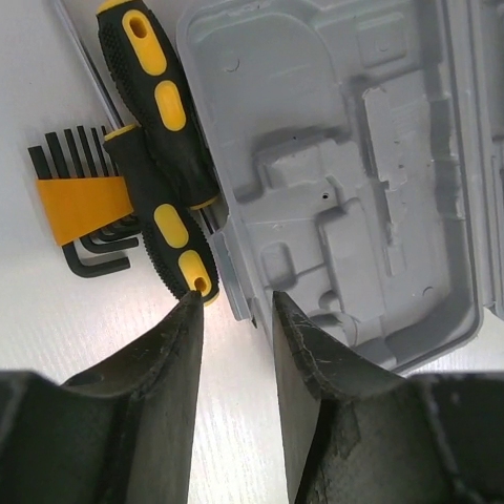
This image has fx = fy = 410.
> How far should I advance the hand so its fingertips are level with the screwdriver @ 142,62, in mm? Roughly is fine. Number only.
67
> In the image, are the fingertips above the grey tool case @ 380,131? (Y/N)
N.
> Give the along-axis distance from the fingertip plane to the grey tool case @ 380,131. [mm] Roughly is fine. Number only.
88
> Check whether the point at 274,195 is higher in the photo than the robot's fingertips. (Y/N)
Y.
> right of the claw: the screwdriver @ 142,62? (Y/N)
N.
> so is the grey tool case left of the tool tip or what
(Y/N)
N.
